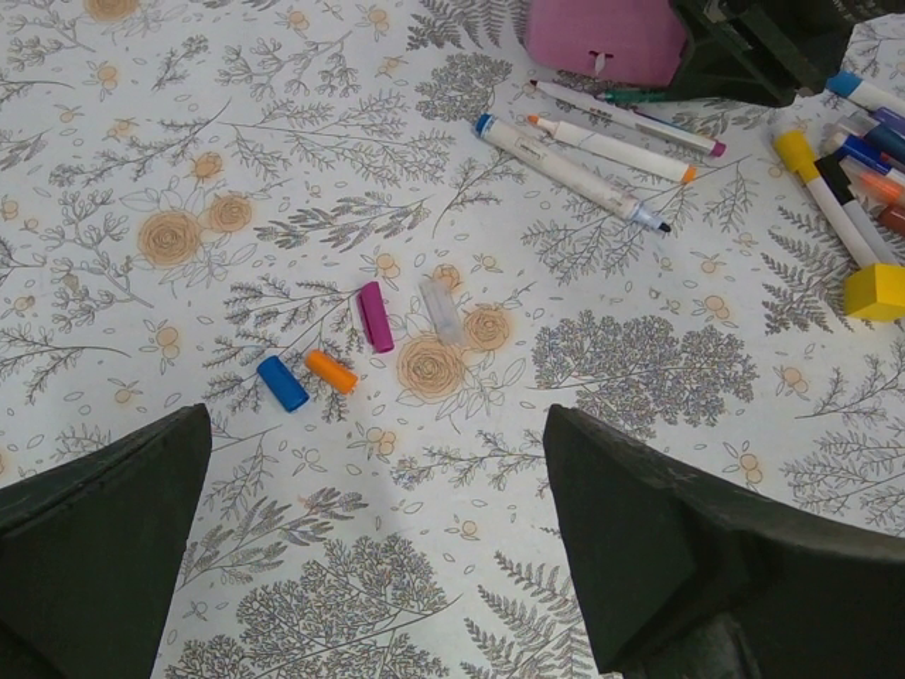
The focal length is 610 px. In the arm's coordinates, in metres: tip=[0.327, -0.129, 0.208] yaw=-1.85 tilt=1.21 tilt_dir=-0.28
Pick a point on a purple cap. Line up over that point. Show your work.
Purple cap: pixel (376, 326)
Going straight down, the gripper lands at: (375, 499)
Gap right in the picture ≈ 0.000 m
Gap up in the picture ≈ 0.097 m
Picture right, in the arm's axes = (cos(yaw), sin(yaw)) = (cos(-1.85), sin(-1.85)) = (-0.276, -0.961)
Picture up, in the arm's axes = (-sin(yaw), cos(yaw)) = (0.961, -0.276)
Move = gap right × picture right + gap up × picture up = 0.000 × (-0.276, -0.961) + 0.097 × (0.961, -0.276) = (0.093, -0.027) m
Target = tip + move = (0.327, -0.129) + (0.093, -0.027) = (0.420, -0.156) m
Distance to move = √(0.093² + (-0.027)²) = 0.097 m
Lined up before moving (within 0.02 m)? 0.097 ≥ 0.02, so no
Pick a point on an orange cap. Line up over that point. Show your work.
Orange cap: pixel (327, 368)
Going straight down, the gripper lands at: (375, 499)
Gap right in the picture ≈ -0.028 m
Gap up in the picture ≈ 0.071 m
Picture right, in the arm's axes = (cos(yaw), sin(yaw)) = (cos(-1.85), sin(-1.85)) = (-0.276, -0.961)
Picture up, in the arm's axes = (-sin(yaw), cos(yaw)) = (0.961, -0.276)
Move = gap right × picture right + gap up × picture up = -0.028 × (-0.276, -0.961) + 0.071 × (0.961, -0.276) = (0.076, 0.007) m
Target = tip + move = (0.327, -0.129) + (0.076, 0.007) = (0.403, -0.122) m
Distance to move = √(0.076² + 0.007²) = 0.076 m
Lined up before moving (within 0.02 m)? 0.076 ≥ 0.02, so no
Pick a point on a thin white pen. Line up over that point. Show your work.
Thin white pen: pixel (614, 149)
Going straight down, the gripper lands at: (375, 499)
Gap right in the picture ≈ 0.154 m
Gap up in the picture ≈ 0.218 m
Picture right, in the arm's axes = (cos(yaw), sin(yaw)) = (cos(-1.85), sin(-1.85)) = (-0.276, -0.961)
Picture up, in the arm's axes = (-sin(yaw), cos(yaw)) = (0.961, -0.276)
Move = gap right × picture right + gap up × picture up = 0.154 × (-0.276, -0.961) + 0.218 × (0.961, -0.276) = (0.167, -0.208) m
Target = tip + move = (0.327, -0.129) + (0.167, -0.208) = (0.494, -0.337) m
Distance to move = √(0.167² + (-0.208)²) = 0.267 m
Lined up before moving (within 0.02 m)? 0.267 ≥ 0.02, so no
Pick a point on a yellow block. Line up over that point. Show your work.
Yellow block: pixel (884, 286)
Going straight down, the gripper lands at: (375, 499)
Gap right in the picture ≈ 0.292 m
Gap up in the picture ≈ 0.115 m
Picture right, in the arm's axes = (cos(yaw), sin(yaw)) = (cos(-1.85), sin(-1.85)) = (-0.276, -0.961)
Picture up, in the arm's axes = (-sin(yaw), cos(yaw)) = (0.961, -0.276)
Move = gap right × picture right + gap up × picture up = 0.292 × (-0.276, -0.961) + 0.115 × (0.961, -0.276) = (0.030, -0.312) m
Target = tip + move = (0.327, -0.129) + (0.030, -0.312) = (0.357, -0.441) m
Distance to move = √(0.030² + (-0.312)²) = 0.313 m
Lined up before moving (within 0.02 m)? 0.313 ≥ 0.02, so no
